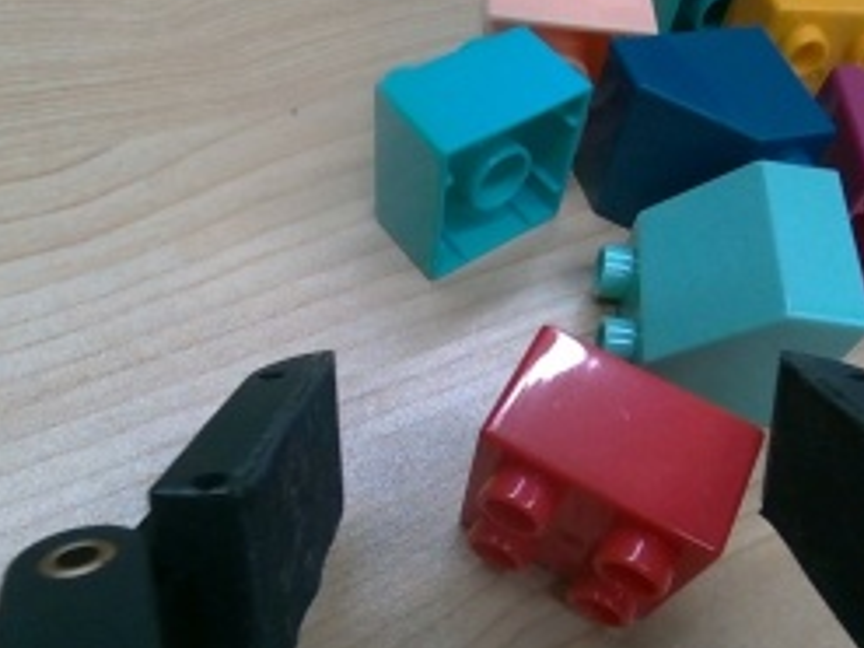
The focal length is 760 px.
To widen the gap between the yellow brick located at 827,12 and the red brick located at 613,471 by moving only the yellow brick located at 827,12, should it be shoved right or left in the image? Right.
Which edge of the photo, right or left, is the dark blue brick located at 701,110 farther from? Left.
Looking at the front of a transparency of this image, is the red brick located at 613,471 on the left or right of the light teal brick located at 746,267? Left.
